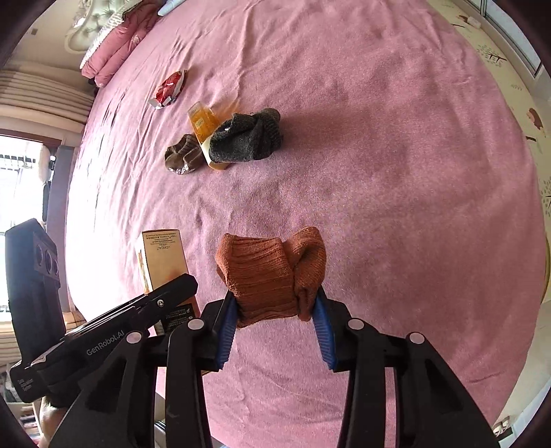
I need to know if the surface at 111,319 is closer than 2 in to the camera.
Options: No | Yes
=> No
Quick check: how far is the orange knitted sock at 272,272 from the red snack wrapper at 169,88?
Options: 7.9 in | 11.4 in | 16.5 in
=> 16.5 in
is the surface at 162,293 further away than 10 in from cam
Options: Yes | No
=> No
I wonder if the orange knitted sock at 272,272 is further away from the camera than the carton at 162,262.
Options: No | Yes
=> No
